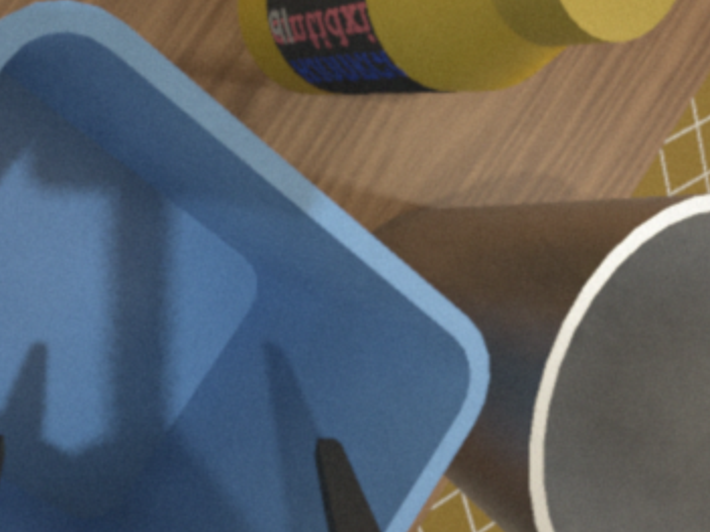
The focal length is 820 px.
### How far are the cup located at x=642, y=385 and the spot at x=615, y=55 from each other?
Approximately 104mm

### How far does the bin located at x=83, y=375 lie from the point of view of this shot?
Approximately 190mm

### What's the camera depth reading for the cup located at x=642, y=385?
Approximately 229mm

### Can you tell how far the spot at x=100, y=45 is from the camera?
Approximately 104mm

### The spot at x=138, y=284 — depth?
Approximately 194mm

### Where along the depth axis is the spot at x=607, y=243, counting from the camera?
Approximately 161mm

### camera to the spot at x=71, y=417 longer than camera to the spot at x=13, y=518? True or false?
True

